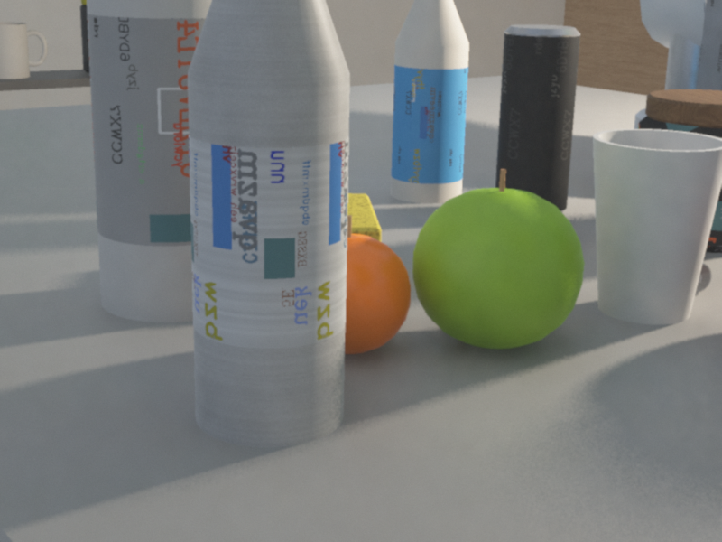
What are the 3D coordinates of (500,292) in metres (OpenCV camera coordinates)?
(0.062, 0.009, 0.481)

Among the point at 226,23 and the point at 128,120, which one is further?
the point at 128,120

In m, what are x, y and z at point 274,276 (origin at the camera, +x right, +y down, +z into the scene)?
(-0.031, 0.002, 0.393)

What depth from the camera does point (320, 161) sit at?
0.388 meters

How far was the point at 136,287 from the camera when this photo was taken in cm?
54.3

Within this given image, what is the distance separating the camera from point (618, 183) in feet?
1.778

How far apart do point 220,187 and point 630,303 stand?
260 mm

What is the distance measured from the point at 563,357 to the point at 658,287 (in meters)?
0.076

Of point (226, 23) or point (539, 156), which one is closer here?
point (226, 23)

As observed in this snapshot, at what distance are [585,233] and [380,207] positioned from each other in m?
0.155

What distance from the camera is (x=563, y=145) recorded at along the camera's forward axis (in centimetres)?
76.6

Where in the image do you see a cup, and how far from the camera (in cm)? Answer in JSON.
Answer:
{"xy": [652, 219], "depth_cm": 53.8}

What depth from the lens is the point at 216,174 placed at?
38.7 centimetres

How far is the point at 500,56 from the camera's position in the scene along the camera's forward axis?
446.0cm

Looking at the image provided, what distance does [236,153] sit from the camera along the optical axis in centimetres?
38.1

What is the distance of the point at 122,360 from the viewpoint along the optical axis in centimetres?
49.4

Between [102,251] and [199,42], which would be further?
[102,251]

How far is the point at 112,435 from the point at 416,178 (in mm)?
442
